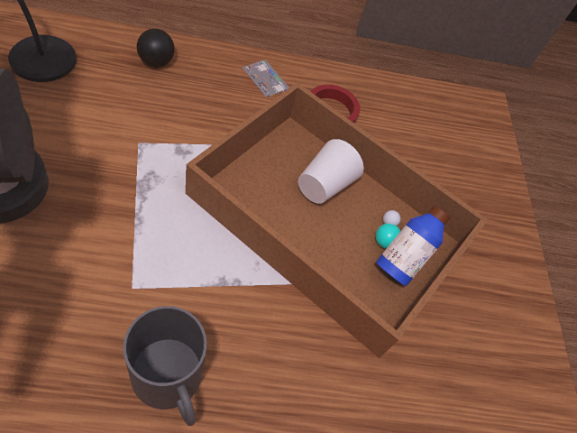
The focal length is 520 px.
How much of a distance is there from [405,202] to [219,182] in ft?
1.021

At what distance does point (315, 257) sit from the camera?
791mm

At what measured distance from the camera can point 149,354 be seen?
66.7 cm

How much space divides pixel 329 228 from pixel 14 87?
487 mm

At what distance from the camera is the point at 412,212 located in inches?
34.32

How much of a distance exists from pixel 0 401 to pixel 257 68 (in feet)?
2.280

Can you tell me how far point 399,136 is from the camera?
966mm

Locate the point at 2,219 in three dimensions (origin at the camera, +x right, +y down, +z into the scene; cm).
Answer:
(-40.1, 0.4, 71.9)

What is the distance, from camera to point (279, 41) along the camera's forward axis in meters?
2.101

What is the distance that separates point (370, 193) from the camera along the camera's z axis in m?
0.877

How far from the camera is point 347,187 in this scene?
0.875m

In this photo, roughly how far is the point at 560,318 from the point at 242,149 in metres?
1.273

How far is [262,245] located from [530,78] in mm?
1955

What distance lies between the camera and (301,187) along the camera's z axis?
82.5cm

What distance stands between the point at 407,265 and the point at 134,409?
0.410m

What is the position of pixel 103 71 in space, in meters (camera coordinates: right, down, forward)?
(-0.330, -0.258, 0.920)

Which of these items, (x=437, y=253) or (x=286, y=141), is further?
(x=286, y=141)

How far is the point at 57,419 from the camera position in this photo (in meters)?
0.610

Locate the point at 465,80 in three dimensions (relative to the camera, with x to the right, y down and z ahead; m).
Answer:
(0.731, -0.561, 2.175)
